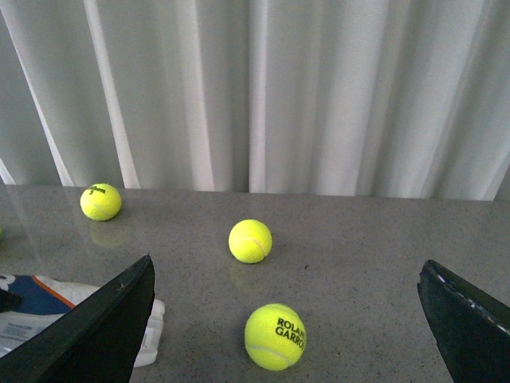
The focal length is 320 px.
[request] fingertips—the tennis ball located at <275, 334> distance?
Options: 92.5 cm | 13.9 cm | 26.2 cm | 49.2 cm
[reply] 26.2 cm
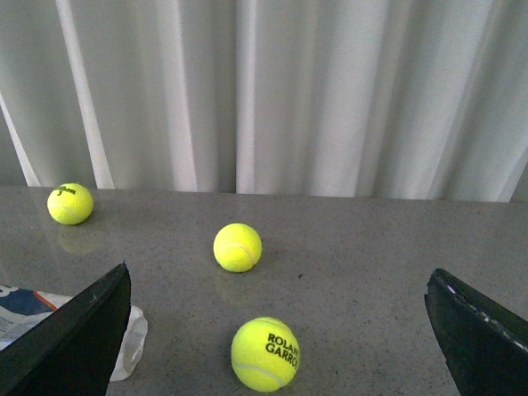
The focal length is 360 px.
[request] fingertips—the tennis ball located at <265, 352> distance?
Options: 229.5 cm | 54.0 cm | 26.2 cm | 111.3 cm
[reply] 26.2 cm
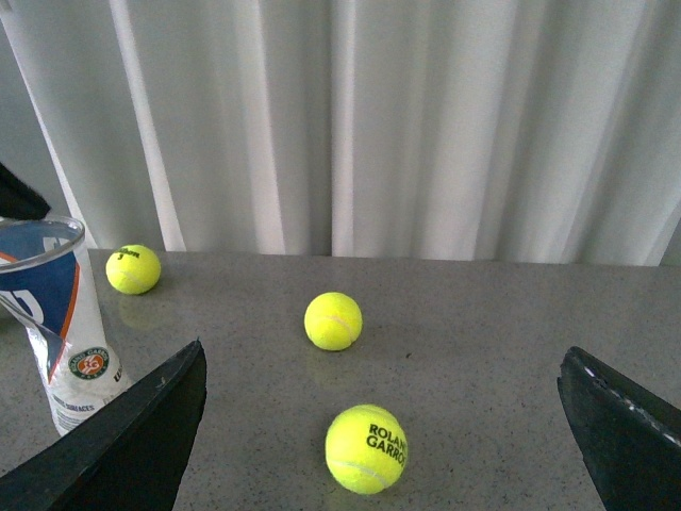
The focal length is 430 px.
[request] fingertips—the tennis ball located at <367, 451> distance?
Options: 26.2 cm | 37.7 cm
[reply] 26.2 cm
